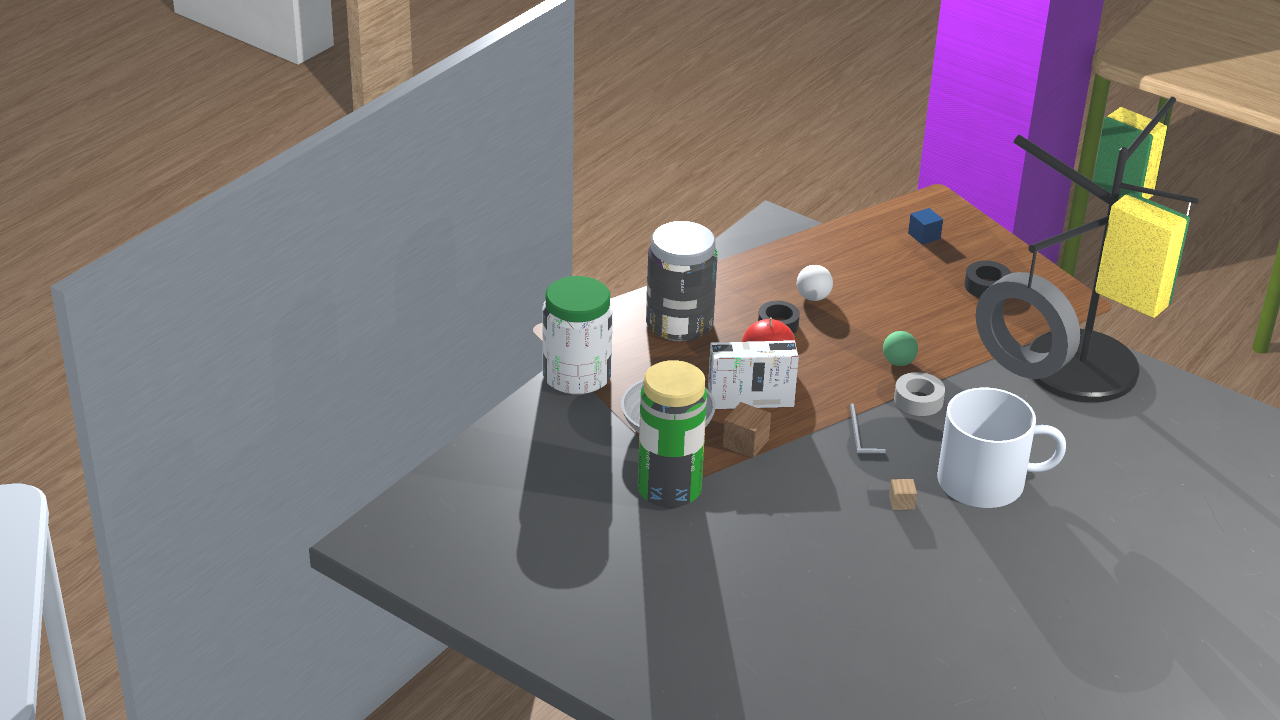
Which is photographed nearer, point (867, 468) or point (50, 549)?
point (867, 468)

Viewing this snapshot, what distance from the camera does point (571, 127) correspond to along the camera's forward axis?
9.155 feet

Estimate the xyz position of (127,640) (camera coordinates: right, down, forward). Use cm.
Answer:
(-60.1, 32.9, 242.5)

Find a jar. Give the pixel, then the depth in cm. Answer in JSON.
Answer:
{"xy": [672, 433], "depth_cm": 208.2}

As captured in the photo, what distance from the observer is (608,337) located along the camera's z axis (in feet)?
7.45

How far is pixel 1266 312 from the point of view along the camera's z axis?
11.955ft

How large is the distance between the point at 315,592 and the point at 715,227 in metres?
1.50

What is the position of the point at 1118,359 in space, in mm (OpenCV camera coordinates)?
(545, -1, 2354)

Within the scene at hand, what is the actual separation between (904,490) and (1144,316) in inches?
69.56

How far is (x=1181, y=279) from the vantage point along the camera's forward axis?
3875 mm

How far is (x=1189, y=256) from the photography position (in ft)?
12.92

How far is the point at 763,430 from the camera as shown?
2217 mm

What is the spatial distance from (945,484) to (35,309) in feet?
6.84

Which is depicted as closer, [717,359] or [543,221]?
[717,359]

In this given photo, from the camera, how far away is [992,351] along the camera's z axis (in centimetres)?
222.0

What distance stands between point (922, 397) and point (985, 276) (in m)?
0.28

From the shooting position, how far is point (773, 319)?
2334mm

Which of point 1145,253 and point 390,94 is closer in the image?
point 1145,253
